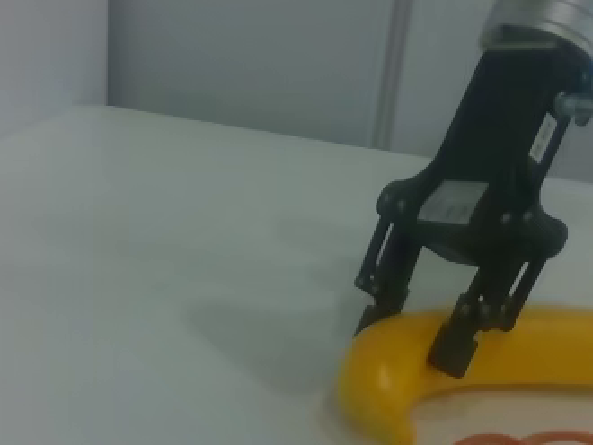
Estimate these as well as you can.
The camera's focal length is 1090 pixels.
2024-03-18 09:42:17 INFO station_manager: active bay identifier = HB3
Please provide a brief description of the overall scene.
A black robotic gripper reaches down to a yellow, banana-like object at the lower right. The surrounding surface is white and largely empty, with pale grey panels behind it. Part of an orange-red pattern or item is visible at the bottom edge.
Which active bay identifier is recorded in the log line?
The recorded active bay identifier is HB3.
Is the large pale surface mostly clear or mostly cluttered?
Mostly clear
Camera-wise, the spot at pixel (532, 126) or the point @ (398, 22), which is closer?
the spot at pixel (532, 126)
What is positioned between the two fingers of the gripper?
A yellow banana-shaped object
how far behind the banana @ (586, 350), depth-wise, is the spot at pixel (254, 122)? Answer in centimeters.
around 42.8cm
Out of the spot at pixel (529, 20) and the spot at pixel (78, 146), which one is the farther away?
the spot at pixel (78, 146)
